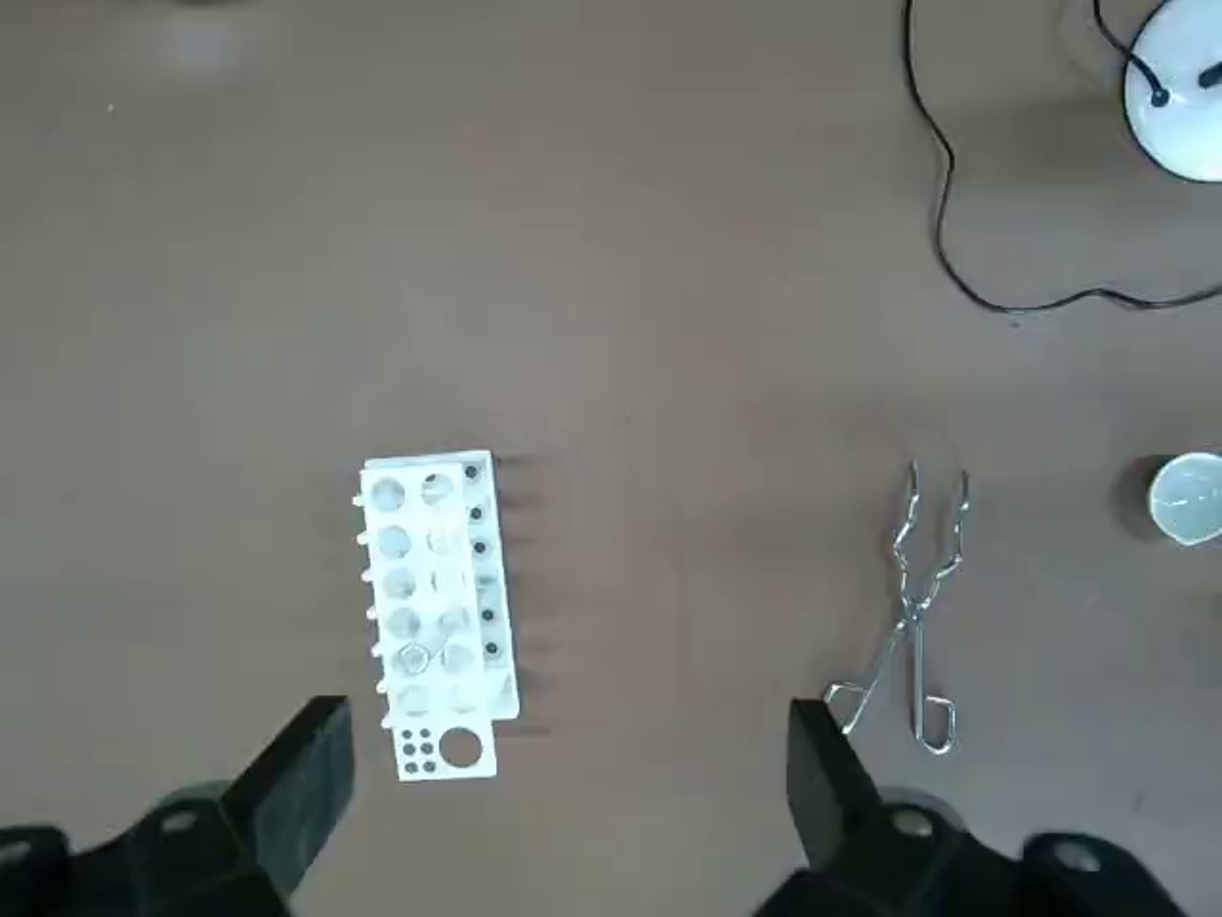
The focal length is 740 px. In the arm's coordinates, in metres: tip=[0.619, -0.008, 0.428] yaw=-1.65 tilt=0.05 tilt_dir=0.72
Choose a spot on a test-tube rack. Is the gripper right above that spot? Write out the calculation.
Test-tube rack: pixel (434, 612)
Going straight down, the gripper lands at: (632, 482)
Error right in the image ≈ -0.133 m
Error up in the image ≈ -0.079 m
Image right, in the arm's axes = (cos(yaw), sin(yaw)) = (cos(-1.65), sin(-1.65)) = (-0.079, -0.997)
Image up, in the arm's axes = (-sin(yaw), cos(yaw)) = (0.997, -0.079)
Move = error right * image right + error up * image up = -0.133 * (-0.079, -0.997) + (-0.079) * (0.997, -0.079) = (-0.068, 0.139) m
Target = tip + move = (0.619, -0.008) + (-0.068, 0.139) = (0.551, 0.131) m
Length of the move = sqrt((-0.068)^2 + 0.139^2) = 0.155 m
Lined up (within 0.02 m)? 0.155 >= 0.02, so no
